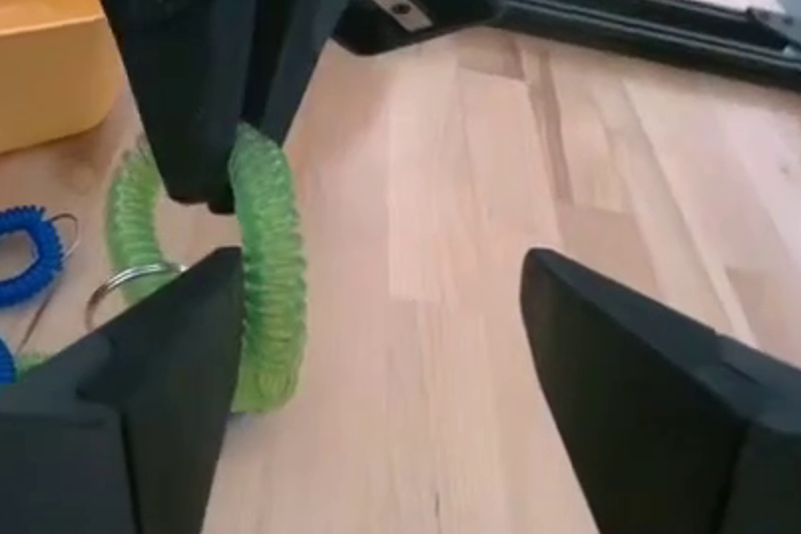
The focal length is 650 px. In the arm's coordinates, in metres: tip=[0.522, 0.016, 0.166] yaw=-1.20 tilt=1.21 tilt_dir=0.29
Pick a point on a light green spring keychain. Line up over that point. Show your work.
Light green spring keychain: at (260, 285)
Where the gripper would land: below the image
Gap right in the image ≈ -0.020 m
Gap up in the image ≈ 0.001 m
Image right, in the arm's axes = (cos(yaw), sin(yaw)) = (cos(-1.20), sin(-1.20)) = (0.362, -0.932)
Image up, in the arm's axes = (-sin(yaw), cos(yaw)) = (0.932, 0.362)
Move = gap right × image right + gap up × image up = -0.020 × (0.362, -0.932) + 0.001 × (0.932, 0.362) = (-0.006, 0.019) m
New position = tip + move = (0.522, 0.016) + (-0.006, 0.019) = (0.516, 0.035) m
Distance to move = √((-0.006)² + 0.019²) = 0.01992 m
Already lined up (within 0.02 m)? 0.01992 < 0.02, so yes
